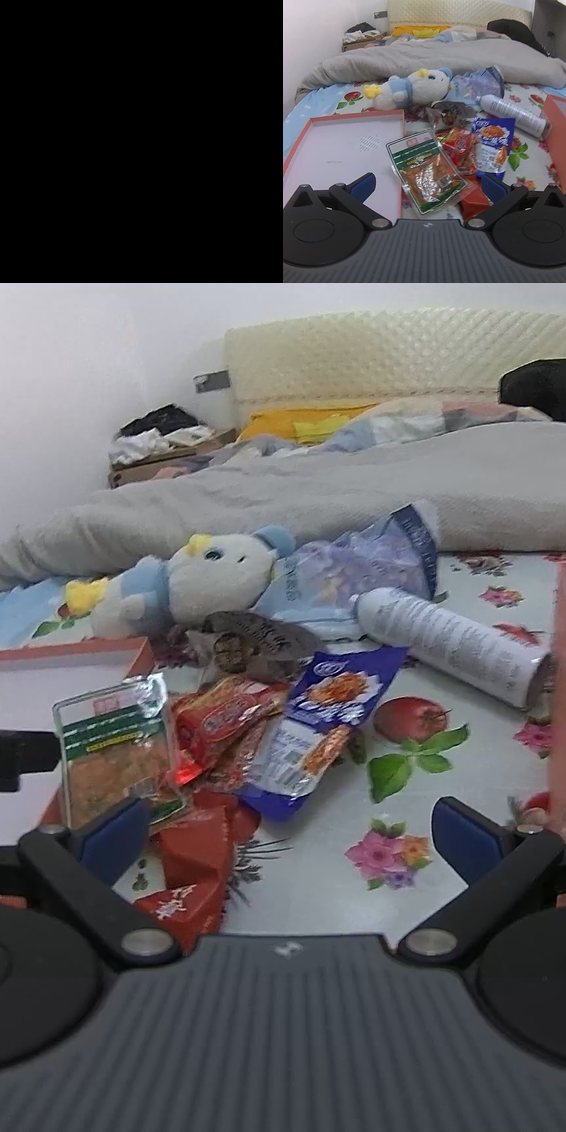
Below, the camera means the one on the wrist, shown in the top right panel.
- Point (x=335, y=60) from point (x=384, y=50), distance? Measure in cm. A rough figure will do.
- 24 cm
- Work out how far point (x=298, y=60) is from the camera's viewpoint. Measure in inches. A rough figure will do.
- 33 in
